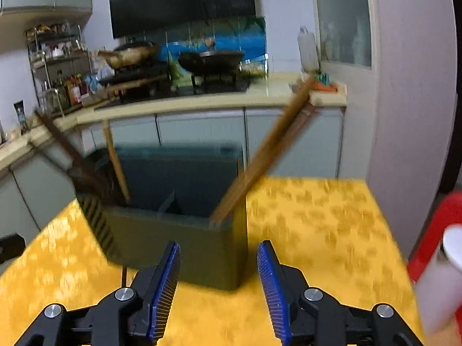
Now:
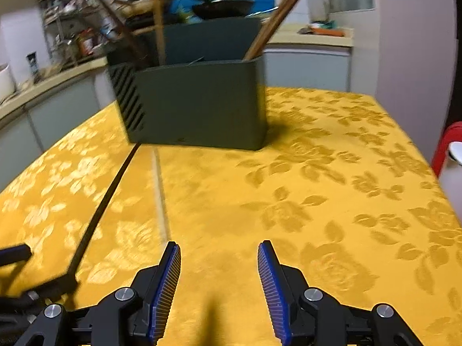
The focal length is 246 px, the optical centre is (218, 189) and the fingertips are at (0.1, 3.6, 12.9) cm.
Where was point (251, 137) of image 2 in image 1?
[226, 281]
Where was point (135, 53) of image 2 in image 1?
[97, 191]
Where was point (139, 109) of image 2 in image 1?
[111, 241]
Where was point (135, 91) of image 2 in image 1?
[105, 226]
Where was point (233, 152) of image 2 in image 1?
[209, 295]
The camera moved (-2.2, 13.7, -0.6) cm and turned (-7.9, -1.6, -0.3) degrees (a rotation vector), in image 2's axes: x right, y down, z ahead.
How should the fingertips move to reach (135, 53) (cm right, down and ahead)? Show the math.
Same point in image 1: (97, 191)
Lens distortion: too large to triangulate
Estimated depth: about 26.2 cm
Right of the camera: about -10.5 cm
Down from the camera: about -17.1 cm
From the fingertips = (right, down, depth) - fingertips = (-10.5, -17.1, 26.2) - (0.1, 3.6, 12.9) = (-10.6, -20.7, 13.3) cm
Between the fingers? no
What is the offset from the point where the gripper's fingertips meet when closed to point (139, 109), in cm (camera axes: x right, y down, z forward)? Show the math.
Same point in image 1: (111, 241)
Lens distortion: too large to triangulate
Estimated depth: about 31.7 cm
Right of the camera: about -11.1 cm
Down from the camera: about -11.1 cm
From the fingertips = (right, down, depth) - fingertips = (-11.1, -11.1, 31.7) - (0.1, 3.6, 12.9) = (-11.2, -14.7, 18.8) cm
Between the fingers? no
